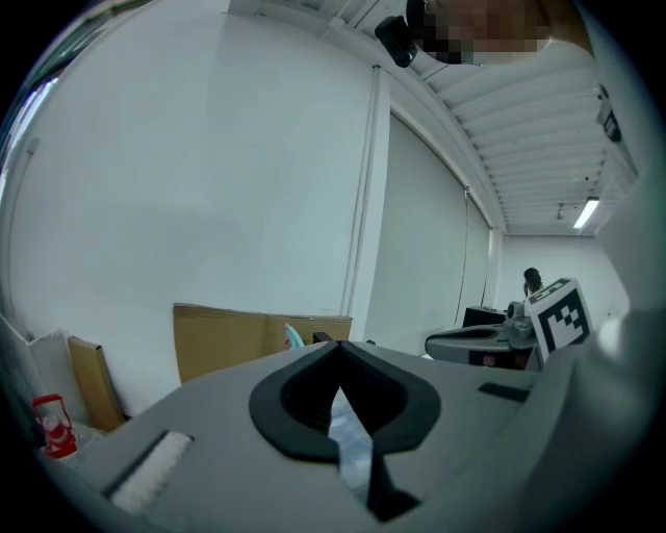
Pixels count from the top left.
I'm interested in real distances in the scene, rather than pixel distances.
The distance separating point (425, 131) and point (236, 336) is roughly 2052 millimeters.
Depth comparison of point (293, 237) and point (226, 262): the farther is point (293, 237).
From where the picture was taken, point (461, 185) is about 1679 millimeters away.
